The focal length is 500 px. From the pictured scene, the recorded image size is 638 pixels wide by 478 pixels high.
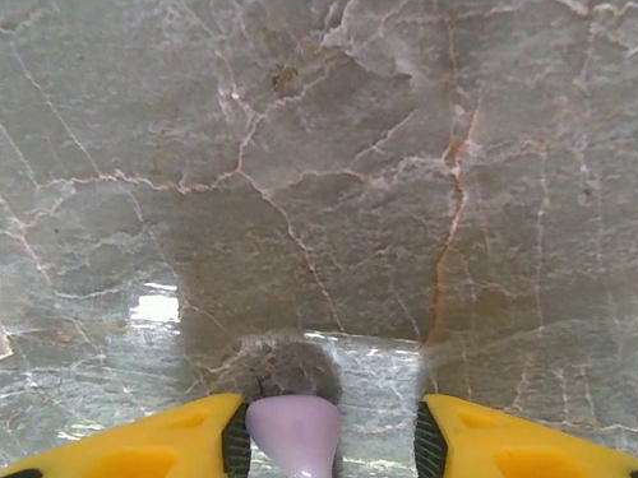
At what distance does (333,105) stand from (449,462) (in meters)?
0.053

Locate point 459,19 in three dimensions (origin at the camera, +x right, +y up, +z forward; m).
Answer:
(0.019, 0.029, 0.065)

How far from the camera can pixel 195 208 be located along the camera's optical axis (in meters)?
0.080

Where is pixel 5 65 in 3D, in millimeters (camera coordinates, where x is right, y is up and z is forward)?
(-46, 26, 73)

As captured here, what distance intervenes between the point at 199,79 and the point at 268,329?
4.3 cm

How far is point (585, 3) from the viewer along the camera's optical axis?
0.062 metres

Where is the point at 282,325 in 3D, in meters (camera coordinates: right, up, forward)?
(-0.006, -0.015, 0.087)

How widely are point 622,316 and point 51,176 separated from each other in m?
0.095

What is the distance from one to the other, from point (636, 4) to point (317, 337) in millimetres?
68

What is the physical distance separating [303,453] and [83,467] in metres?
0.034

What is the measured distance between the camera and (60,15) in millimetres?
70

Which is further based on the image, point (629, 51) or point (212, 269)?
point (212, 269)

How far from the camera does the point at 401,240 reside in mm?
78

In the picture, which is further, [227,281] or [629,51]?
[227,281]

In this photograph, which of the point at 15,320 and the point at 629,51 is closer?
the point at 629,51

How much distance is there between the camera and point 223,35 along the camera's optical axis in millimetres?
68

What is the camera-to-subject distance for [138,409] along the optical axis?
99 mm

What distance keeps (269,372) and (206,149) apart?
0.042 meters

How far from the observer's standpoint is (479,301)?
0.267 feet

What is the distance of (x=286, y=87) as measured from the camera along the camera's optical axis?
0.070m

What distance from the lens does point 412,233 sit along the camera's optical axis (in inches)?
3.06
